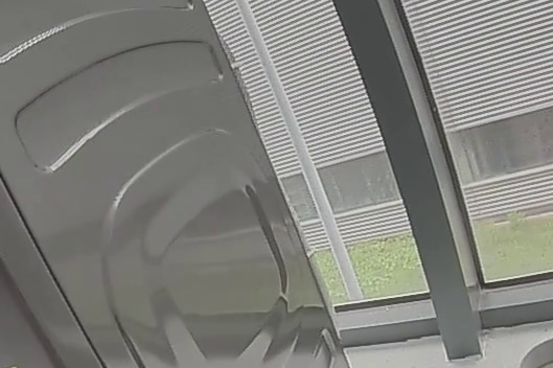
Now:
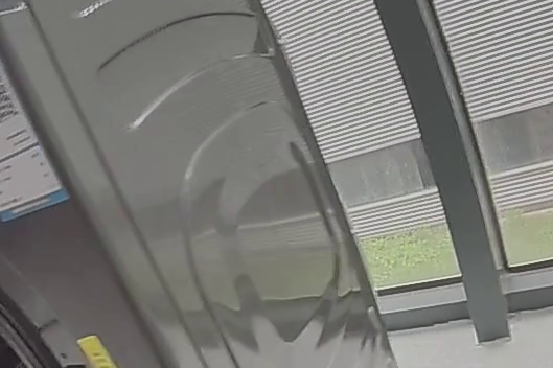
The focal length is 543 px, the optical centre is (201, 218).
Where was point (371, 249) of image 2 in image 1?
[345, 264]
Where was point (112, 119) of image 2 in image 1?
[27, 162]
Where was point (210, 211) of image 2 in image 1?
[136, 244]
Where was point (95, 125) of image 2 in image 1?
[8, 170]
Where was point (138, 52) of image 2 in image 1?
[62, 93]
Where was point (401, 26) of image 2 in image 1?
[367, 44]
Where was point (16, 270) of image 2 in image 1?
out of view
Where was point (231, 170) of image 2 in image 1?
[162, 203]
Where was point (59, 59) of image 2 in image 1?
out of view
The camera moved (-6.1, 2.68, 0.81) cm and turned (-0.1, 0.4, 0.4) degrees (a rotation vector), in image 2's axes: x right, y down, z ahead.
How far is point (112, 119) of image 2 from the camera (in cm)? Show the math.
In image 1: (27, 162)
Lens distortion: small
With the camera's turn undone = (27, 162) rotated by (0.1, -0.4, -0.4) degrees = (22, 162)
Parallax in x = 22 - 112 = -90 px
Pixels from centre = 22 - 201 = -179 px
Depth = (focal length · move right - pixels from centre · move ahead) / parallax = (543 · (-6.1) - (-179) · 0.81) / (-90) = (-3312.3 - (-144.99)) / (-90) = -3167.31 / (-90) = 35.2 cm
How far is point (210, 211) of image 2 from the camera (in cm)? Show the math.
In image 1: (136, 244)
Lens distortion: small
With the camera's turn undone = (136, 244) rotated by (0.1, -0.4, -0.4) degrees = (132, 244)
Parallax in x = 132 - 210 = -78 px
Pixels from centre = 132 - 201 = -69 px
Depth = (focal length · move right - pixels from centre · move ahead) / parallax = (543 · (-6.1) - (-69) · 0.81) / (-78) = (-3312.3 - (-55.89)) / (-78) = -3256.41 / (-78) = 41.7 cm
